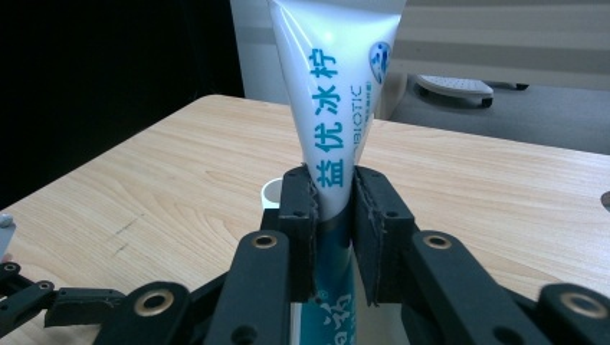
(1) what is distance of the surface at (530, 62) to the camera
A) 1.088 metres B) 0.746 metres
Solution: A)
(2) Is the distance from the camera to the surface at (62, 216) smaller than the distance from the camera to the surface at (396, 95)?
A) Yes B) No
Solution: A)
(3) quick q: the surface at (252, 319) under 0.02 metres from the cam?
A) Yes B) No
Solution: B)
(4) How far off is the surface at (538, 55) from whoever took this picture?
A) 1.944 metres B) 3.544 metres C) 1.067 metres
Solution: C)
(5) How far does the surface at (245, 48) lie from the point of view of this shot?
A) 2.528 metres B) 4.027 metres C) 1.587 metres
Solution: C)
